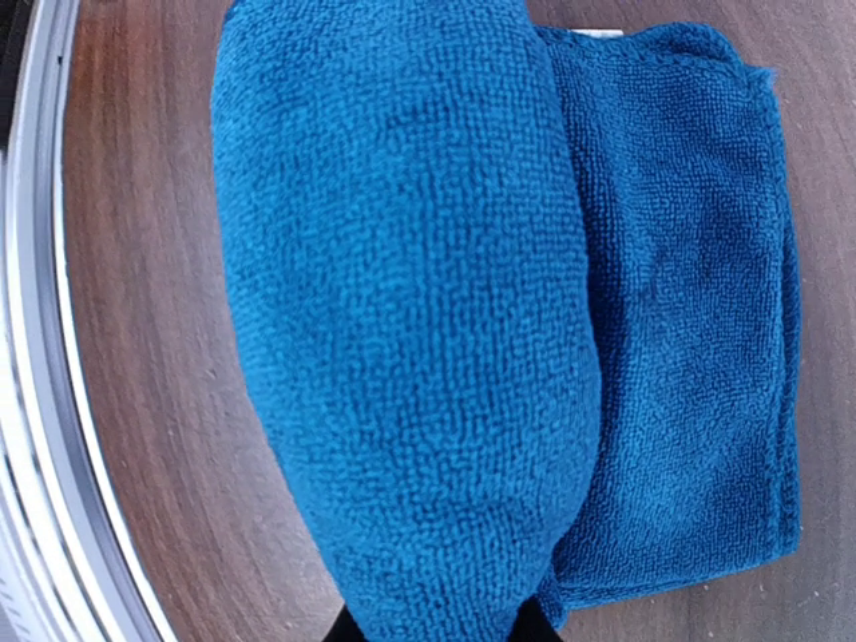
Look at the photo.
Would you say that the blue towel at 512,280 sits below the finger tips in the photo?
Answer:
No
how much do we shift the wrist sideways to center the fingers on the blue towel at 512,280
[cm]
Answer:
Right 0.7 cm
